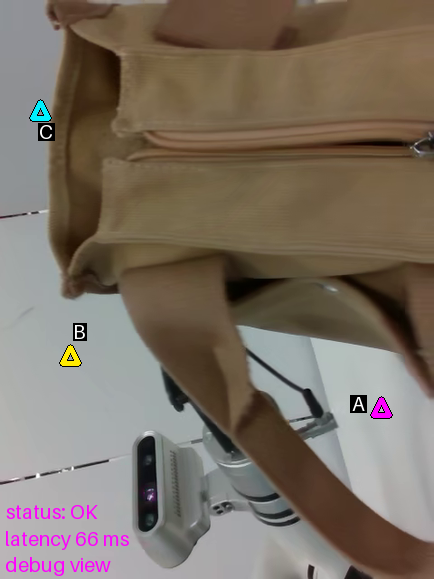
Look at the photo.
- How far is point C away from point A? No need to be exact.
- Straight line: 57cm.
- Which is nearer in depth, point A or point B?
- I'd say point A.
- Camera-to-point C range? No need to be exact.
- Looks like 71cm.
